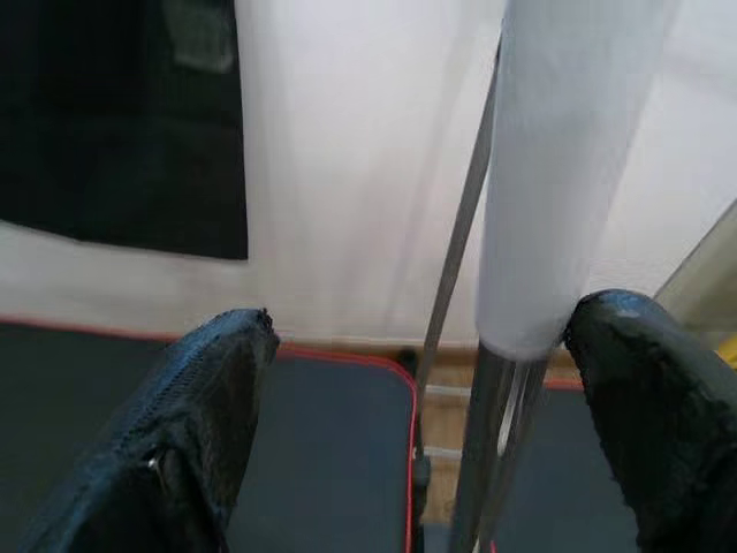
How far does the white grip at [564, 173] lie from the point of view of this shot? The white grip at [564, 173] sits about 72 mm away.
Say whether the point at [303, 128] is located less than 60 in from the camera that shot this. yes
